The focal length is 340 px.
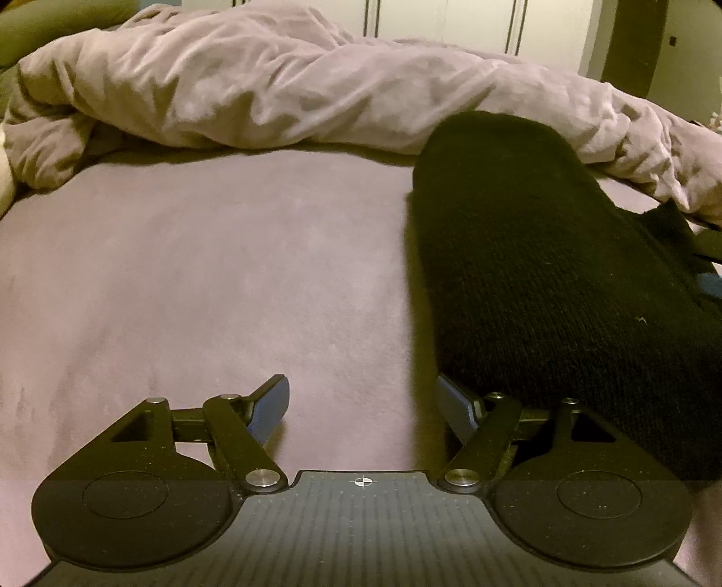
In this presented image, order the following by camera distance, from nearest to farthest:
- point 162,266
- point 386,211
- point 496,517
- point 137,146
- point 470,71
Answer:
point 496,517 → point 162,266 → point 386,211 → point 470,71 → point 137,146

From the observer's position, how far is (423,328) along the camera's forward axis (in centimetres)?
21.7

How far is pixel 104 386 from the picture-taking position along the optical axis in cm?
16.4

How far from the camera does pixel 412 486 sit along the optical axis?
61 mm

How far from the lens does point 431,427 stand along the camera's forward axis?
0.556 feet

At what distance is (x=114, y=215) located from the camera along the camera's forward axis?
0.293m

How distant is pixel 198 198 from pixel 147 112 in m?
0.189

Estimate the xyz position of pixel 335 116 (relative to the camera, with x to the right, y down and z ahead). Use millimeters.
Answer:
(-32, -215, 358)

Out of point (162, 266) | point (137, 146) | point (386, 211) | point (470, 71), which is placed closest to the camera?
point (162, 266)

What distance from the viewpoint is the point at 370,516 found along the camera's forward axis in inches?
2.05

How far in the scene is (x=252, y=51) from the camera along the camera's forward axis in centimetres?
33.9

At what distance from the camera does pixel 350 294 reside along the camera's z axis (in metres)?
0.233

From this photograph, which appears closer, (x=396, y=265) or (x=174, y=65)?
(x=396, y=265)

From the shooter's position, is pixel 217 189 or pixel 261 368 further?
pixel 217 189

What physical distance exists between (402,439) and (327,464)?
41 mm

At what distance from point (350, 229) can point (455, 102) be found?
0.234 meters

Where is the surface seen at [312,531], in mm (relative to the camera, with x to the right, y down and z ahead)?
(-9, 41, 48)

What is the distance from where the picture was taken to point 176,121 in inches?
13.70

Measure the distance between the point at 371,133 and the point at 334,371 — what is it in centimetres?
30.7

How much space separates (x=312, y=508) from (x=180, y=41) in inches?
20.79

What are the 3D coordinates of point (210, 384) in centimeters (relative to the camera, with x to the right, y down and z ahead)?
(-8.8, 5.0, 17.7)

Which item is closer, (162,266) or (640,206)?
(162,266)

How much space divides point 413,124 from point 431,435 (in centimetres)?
34.9
